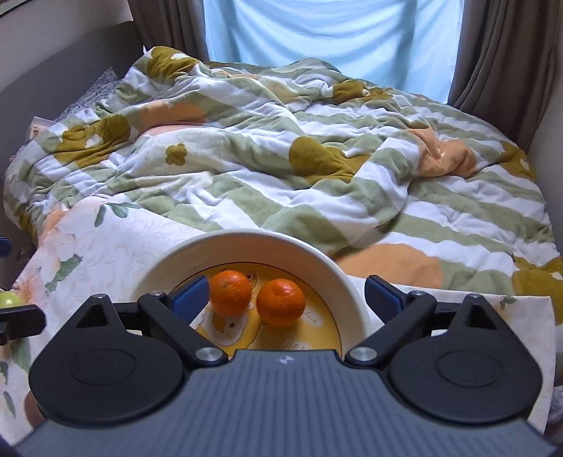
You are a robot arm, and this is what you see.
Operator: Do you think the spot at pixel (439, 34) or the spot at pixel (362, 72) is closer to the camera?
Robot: the spot at pixel (439, 34)
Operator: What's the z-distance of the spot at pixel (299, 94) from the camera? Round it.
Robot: 82cm
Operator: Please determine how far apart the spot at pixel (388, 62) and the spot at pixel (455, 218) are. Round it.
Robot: 92cm
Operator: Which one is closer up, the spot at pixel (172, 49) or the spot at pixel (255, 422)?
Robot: the spot at pixel (255, 422)
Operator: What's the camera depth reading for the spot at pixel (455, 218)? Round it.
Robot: 51cm
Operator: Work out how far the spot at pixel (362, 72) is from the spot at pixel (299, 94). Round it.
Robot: 53cm
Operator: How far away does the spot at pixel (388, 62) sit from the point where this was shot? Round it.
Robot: 103cm
